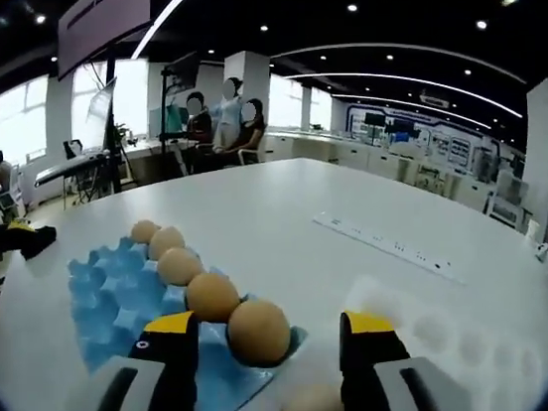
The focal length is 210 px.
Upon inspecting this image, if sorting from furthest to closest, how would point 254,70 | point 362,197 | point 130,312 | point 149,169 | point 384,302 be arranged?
point 254,70, point 149,169, point 362,197, point 384,302, point 130,312

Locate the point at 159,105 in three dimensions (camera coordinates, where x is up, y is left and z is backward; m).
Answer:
(2.243, 2.490, -3.740)

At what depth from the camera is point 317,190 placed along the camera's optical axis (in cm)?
56.2

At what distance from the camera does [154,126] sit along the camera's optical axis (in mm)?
3307

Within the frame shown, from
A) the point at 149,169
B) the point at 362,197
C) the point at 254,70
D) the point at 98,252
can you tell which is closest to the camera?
the point at 98,252

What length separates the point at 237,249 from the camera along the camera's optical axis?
282 millimetres

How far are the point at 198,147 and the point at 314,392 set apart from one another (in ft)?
7.751

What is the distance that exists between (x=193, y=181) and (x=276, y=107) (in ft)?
18.798

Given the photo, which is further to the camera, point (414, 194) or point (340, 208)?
point (414, 194)

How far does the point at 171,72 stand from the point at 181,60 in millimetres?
158

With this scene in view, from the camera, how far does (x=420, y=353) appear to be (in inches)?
3.89

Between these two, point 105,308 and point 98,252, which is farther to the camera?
point 98,252

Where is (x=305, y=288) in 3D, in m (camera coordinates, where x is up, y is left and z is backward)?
(-0.091, -0.035, -0.218)

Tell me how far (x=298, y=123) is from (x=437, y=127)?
473.3 cm

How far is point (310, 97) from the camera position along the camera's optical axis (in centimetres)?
602.4

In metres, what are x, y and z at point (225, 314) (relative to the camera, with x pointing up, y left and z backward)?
(-0.078, 0.035, -0.134)

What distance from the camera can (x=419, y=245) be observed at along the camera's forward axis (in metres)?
0.309

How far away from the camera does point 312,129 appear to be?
6.145 m

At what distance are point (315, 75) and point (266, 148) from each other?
10.134 ft

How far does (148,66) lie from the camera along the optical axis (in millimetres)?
3186

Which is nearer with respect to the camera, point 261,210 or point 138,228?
point 138,228

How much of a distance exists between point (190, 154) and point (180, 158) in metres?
0.140

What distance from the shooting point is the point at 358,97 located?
5.956m
